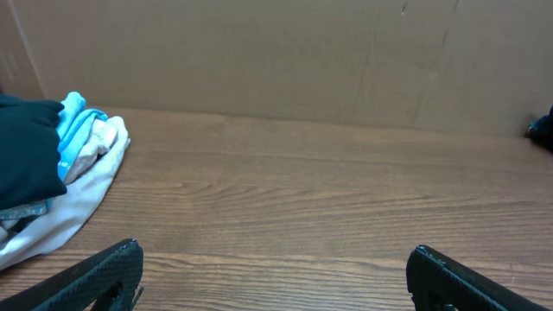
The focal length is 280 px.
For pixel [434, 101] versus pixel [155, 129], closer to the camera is pixel [155, 129].
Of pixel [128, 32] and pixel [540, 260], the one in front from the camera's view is pixel [540, 260].
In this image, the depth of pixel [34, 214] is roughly 25.8 cm.
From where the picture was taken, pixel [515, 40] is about 55.4 cm away.
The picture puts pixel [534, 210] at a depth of 42.0 cm.
